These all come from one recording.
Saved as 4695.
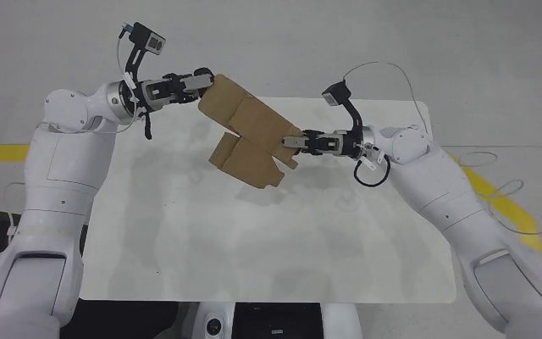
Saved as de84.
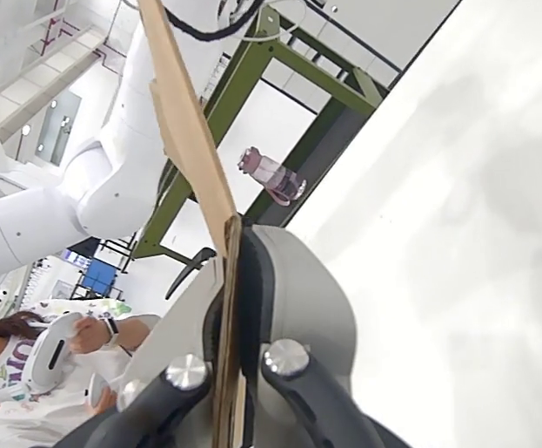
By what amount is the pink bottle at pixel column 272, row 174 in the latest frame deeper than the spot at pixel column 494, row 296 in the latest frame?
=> 809 mm
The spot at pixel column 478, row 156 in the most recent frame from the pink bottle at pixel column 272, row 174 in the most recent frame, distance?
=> 759 mm
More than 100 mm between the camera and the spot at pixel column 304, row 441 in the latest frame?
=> Nope
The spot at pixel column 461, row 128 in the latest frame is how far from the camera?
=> 422 mm
